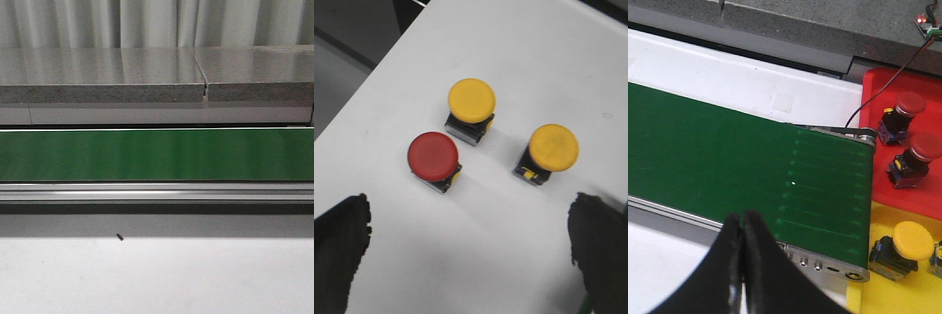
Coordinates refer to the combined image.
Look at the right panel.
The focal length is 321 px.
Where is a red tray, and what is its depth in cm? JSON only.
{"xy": [925, 190], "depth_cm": 42.5}
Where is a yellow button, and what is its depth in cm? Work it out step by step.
Position in the image: (907, 245)
Edges: (909, 259), (916, 222)
Apparent size = sqrt((916 - 909)^2 + (259 - 222)^2) = 38 px
Actual size: about 3.7 cm
Depth = focal length * actual size / apparent size = 321 * 3.7 / 38 = 31.3 cm
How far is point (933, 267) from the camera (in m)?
0.348
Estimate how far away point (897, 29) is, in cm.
48.4
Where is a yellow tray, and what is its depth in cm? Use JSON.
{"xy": [919, 295], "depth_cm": 34.7}
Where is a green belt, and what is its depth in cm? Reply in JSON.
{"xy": [697, 151], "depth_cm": 36.0}
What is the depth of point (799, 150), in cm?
36.8
